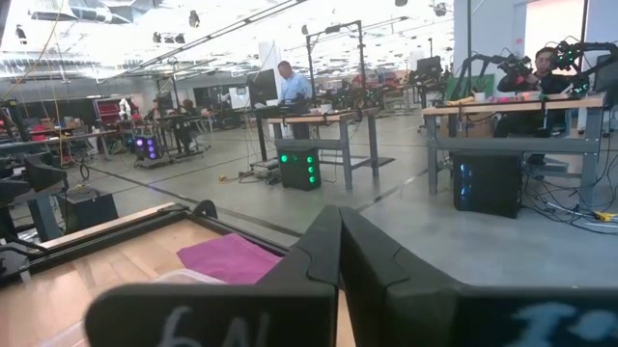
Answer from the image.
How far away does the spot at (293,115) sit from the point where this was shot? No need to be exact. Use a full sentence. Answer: From where the picture was taken, the spot at (293,115) is about 3.7m away.
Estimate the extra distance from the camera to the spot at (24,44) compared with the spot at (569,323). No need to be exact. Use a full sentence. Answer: From the viewpoint, the spot at (24,44) is farther than the spot at (569,323) by approximately 4.2m.
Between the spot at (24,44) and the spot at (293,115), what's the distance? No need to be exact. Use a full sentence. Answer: The vector from the spot at (24,44) to the spot at (293,115) has a length of 3.8m.
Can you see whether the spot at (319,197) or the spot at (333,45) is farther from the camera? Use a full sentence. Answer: Of the spot at (319,197) and the spot at (333,45), the camera is farther from the spot at (333,45).
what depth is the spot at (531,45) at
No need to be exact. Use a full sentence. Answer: Relative to the camera, the spot at (531,45) sits at a depth of 3.6m.
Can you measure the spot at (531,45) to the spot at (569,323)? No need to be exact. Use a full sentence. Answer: The actual distance between the spot at (531,45) and the spot at (569,323) is close to 4.7m.
